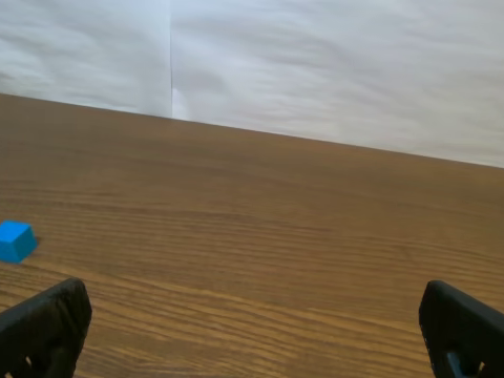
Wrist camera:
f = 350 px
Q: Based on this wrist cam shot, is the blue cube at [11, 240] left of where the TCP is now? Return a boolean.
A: true
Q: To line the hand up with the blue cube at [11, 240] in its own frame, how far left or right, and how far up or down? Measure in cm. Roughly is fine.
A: left by 22; down by 11
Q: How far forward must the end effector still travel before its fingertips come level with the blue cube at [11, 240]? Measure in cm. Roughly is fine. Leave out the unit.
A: 17
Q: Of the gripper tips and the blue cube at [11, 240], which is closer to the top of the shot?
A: the blue cube at [11, 240]
